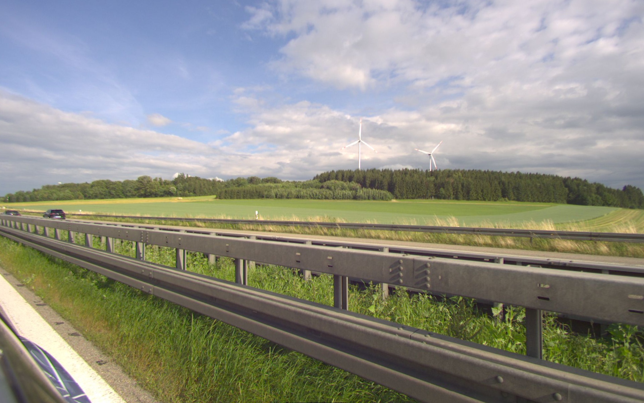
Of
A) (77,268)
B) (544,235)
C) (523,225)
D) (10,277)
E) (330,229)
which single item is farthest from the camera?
(330,229)

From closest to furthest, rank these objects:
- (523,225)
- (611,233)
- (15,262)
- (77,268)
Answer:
1. (77,268)
2. (15,262)
3. (611,233)
4. (523,225)

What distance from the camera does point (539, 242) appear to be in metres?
13.1

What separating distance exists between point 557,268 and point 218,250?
36.9ft

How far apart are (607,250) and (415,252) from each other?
21.5 ft

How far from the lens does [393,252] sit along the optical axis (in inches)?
484

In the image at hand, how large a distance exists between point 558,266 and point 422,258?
3.61 meters

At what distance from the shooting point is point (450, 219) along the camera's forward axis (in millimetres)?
15558

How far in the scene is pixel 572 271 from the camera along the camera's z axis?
8.46m

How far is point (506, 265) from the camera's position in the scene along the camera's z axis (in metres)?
9.39

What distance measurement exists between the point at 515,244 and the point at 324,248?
25.1ft

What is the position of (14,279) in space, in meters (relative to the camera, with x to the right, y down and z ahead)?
(-6.34, 1.61, 7.00)

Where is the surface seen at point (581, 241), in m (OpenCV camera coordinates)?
(9.79, 1.49, 12.41)

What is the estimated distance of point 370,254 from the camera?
11721mm

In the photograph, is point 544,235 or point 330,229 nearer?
point 544,235

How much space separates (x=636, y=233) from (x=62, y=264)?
1683cm

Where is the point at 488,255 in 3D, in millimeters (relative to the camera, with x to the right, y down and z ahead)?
(5801, 1786, 11288)

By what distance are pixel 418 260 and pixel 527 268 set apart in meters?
2.86

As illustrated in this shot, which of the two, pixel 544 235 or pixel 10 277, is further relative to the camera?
pixel 544 235

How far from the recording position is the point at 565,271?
27.8 feet

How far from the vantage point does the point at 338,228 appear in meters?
19.5

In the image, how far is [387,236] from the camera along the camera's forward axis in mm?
17241

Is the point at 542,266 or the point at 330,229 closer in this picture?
the point at 542,266
